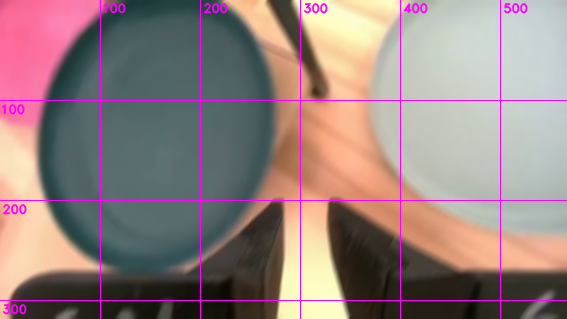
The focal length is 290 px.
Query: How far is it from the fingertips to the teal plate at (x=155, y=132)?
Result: Something like 14.9 cm.
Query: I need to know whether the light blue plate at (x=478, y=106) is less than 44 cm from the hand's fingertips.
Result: Yes
